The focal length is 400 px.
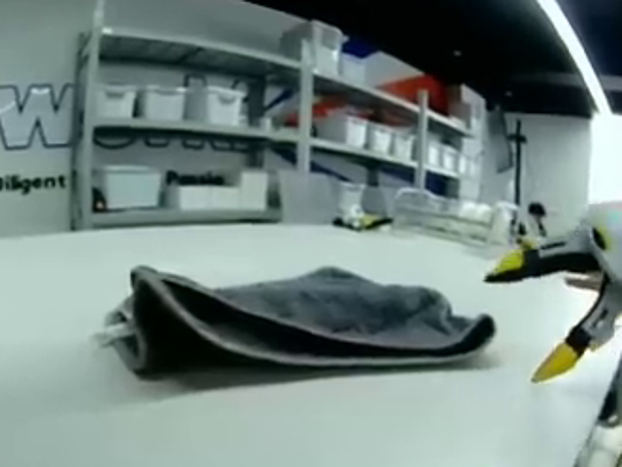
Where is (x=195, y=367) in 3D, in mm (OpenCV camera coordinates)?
(-90, 105, 295)

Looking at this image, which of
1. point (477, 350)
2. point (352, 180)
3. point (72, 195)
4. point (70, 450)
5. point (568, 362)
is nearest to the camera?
point (70, 450)

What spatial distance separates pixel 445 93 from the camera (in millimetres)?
5280

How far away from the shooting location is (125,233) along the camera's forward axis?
3.344ft

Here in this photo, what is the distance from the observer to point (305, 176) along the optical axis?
2722mm

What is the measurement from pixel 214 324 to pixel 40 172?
2.651 m

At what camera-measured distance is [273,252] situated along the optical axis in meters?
0.857

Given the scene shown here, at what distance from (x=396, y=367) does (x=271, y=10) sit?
377.6cm

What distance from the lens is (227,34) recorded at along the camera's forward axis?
308.7 centimetres

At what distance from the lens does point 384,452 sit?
0.213 meters

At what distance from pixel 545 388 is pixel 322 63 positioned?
10.195 ft

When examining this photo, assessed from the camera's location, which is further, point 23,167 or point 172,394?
point 23,167

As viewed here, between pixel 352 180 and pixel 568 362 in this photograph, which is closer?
pixel 568 362

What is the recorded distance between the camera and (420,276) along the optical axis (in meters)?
0.745

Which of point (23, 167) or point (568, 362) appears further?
point (23, 167)

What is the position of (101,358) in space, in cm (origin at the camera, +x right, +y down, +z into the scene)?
(-17.2, 10.0, 28.6)

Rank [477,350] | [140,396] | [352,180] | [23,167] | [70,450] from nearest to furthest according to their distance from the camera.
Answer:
1. [70,450]
2. [140,396]
3. [477,350]
4. [23,167]
5. [352,180]

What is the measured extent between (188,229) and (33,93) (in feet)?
6.620

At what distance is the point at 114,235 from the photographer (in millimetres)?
977

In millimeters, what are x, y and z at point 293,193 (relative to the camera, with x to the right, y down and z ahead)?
(-106, -258, 2605)

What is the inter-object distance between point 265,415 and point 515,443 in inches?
7.07

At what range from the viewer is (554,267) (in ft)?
1.233

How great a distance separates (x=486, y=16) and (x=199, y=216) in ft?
11.971
